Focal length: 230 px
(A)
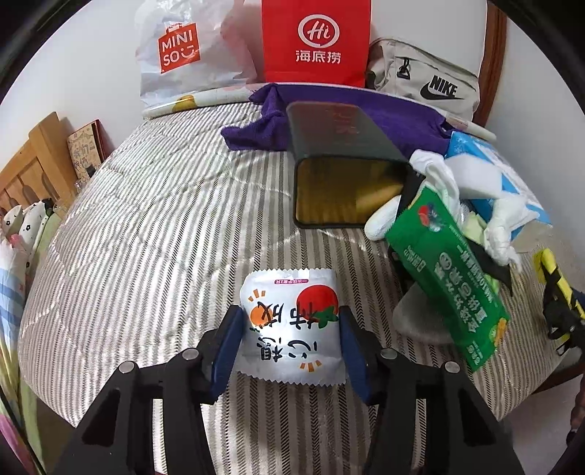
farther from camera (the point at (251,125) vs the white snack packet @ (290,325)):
point at (251,125)
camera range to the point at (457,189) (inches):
4.8
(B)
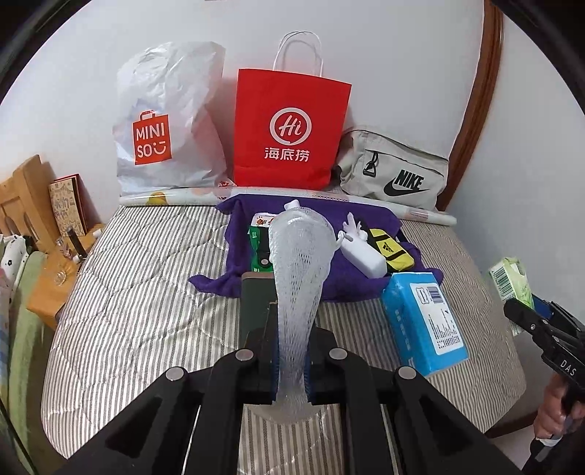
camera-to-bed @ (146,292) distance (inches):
11.0
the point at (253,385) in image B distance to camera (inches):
2.7
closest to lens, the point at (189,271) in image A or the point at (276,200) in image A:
point at (189,271) in image A
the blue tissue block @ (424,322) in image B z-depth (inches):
9.7
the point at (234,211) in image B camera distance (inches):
14.9
